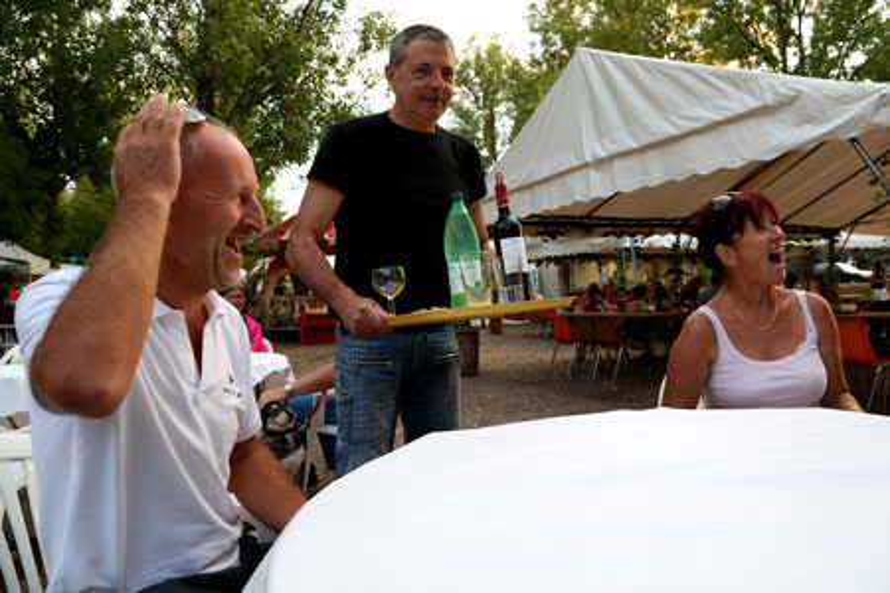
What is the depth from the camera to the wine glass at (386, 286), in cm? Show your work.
Edges: (391, 265), (391, 314)
Physical size across the view ≈ 18.5 cm
Size in pixels = 314 − 265 = 49 px
Focal length ≈ 600 px
Depth = focal length × physical size / size in pixels = 600 × 18.5 / 49 = 226.5 cm
